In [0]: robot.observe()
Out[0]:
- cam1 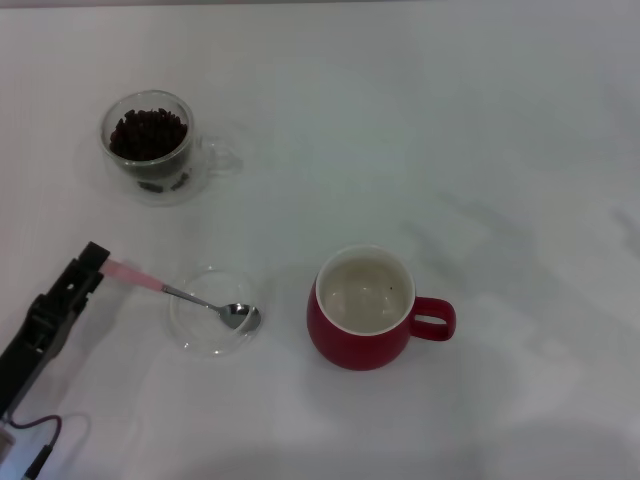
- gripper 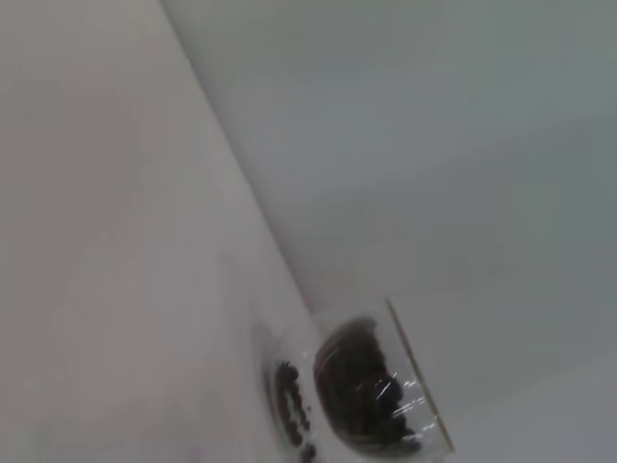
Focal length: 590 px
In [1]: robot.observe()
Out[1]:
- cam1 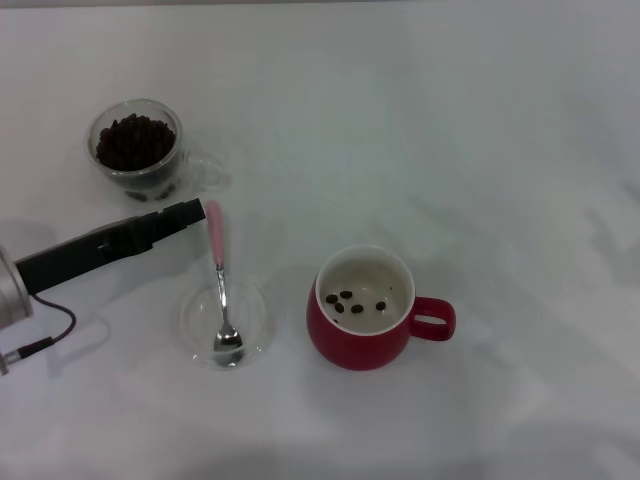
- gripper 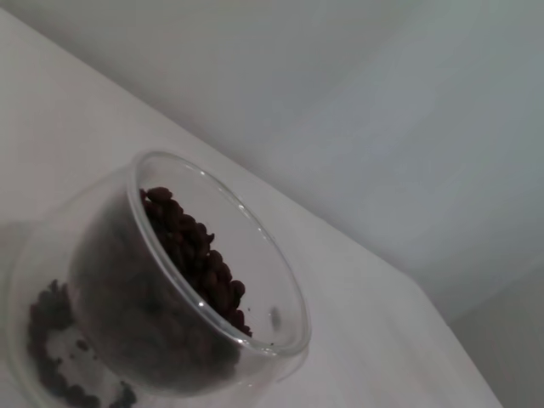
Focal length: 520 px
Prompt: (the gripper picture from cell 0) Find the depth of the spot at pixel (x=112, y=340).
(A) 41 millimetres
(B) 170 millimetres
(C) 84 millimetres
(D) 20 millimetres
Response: B

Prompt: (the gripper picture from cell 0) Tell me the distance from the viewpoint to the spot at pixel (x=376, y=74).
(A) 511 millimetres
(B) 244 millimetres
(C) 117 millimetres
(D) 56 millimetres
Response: A

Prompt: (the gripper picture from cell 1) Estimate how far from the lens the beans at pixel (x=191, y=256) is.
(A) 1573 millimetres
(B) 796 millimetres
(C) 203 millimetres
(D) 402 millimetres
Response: C

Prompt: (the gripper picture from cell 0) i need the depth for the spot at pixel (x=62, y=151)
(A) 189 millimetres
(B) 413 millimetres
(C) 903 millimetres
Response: A

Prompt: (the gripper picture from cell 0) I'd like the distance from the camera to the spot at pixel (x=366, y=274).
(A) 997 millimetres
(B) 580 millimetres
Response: B

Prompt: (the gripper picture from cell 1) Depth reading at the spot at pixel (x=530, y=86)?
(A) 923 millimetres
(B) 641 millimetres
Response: B

